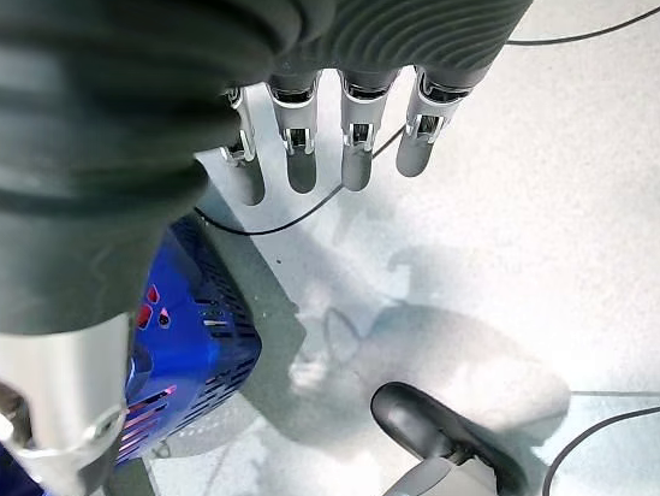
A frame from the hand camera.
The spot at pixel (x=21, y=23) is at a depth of 0.038 metres.
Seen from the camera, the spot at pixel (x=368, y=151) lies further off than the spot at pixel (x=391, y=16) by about 0.095 metres.
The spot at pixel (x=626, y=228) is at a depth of 0.513 metres.
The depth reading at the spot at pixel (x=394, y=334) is 0.550 metres.
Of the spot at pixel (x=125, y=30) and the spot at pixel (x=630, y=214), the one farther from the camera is the spot at pixel (x=630, y=214).
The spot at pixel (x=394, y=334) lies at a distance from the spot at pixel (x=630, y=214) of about 0.344 metres.
